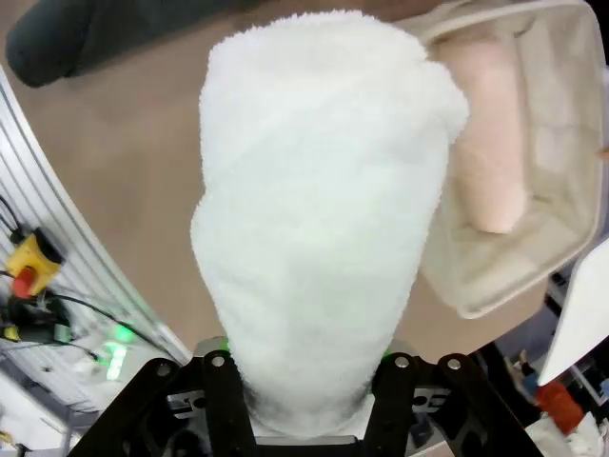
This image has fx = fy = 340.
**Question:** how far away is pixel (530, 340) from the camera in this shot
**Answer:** 76.8 in

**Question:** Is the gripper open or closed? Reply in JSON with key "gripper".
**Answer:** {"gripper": "closed"}

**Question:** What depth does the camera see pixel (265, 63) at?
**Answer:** 2.8 in

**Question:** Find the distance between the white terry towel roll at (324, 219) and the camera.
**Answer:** 3.1 in

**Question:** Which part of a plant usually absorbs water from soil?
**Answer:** The roots

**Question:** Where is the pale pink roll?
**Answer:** The pale pink roll is in the cream-coloured bin.

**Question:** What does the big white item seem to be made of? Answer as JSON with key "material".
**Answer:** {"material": "terry cloth"}

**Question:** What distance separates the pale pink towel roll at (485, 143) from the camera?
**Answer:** 11.6 in

